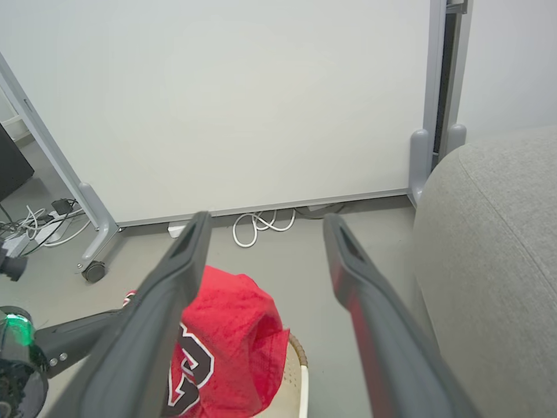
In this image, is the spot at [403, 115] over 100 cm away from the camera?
No.
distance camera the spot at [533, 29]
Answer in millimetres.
About 526 mm.
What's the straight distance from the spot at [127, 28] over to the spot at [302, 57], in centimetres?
About 37.8 cm.
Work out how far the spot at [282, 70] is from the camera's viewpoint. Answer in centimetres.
About 61.2 cm.
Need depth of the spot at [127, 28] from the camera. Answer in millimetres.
About 579 mm.
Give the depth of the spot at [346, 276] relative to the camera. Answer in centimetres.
About 8.2 cm.
